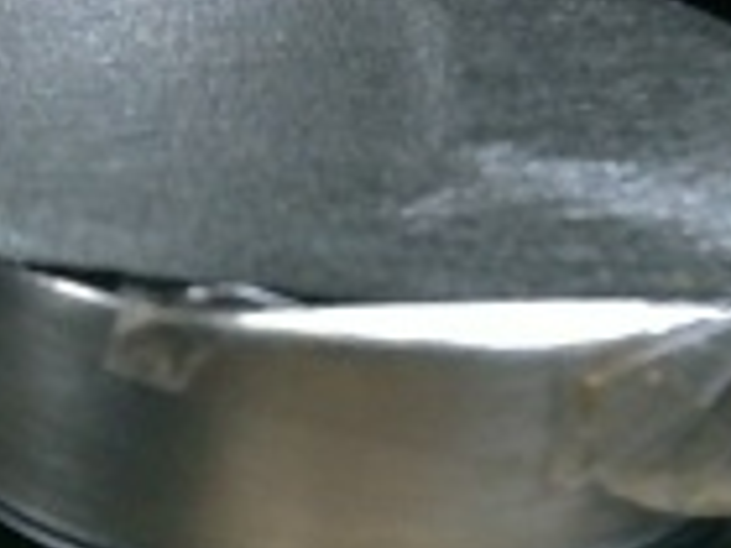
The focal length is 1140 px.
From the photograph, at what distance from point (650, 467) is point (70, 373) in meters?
0.030

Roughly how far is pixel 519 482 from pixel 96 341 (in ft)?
0.071

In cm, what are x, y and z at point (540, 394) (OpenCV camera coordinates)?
(0.8, 0.6, 5.5)

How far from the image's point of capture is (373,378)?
5.3 centimetres

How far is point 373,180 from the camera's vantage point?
0.205ft

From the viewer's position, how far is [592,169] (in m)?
0.066

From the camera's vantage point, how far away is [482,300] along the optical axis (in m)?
0.054

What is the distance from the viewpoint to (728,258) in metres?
0.059

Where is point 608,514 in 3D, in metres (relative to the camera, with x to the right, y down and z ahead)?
(0.012, 0.012, 0.061)

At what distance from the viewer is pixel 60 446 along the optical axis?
56 millimetres

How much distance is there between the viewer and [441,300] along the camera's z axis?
0.176ft

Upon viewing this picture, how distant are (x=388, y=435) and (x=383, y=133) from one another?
0.81 inches

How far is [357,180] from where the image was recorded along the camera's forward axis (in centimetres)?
6.2

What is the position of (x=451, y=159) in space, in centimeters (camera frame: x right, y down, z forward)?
(0.4, -0.6, 6.5)

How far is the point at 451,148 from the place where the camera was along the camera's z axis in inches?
2.61
